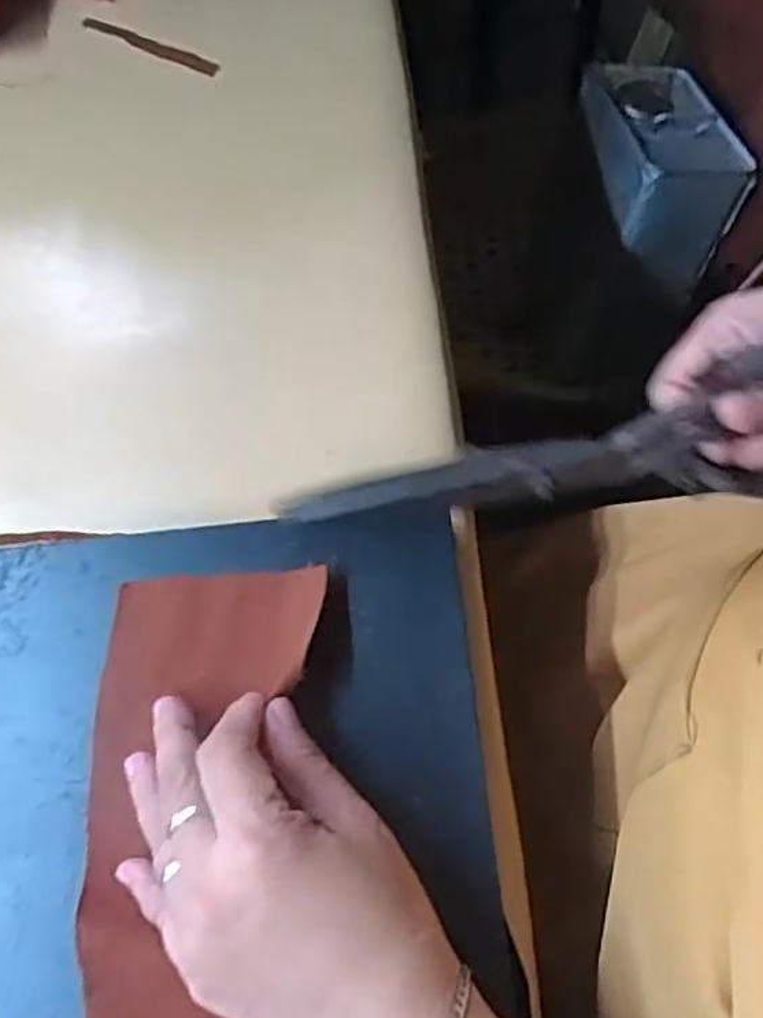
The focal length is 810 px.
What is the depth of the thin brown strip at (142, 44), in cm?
46.2
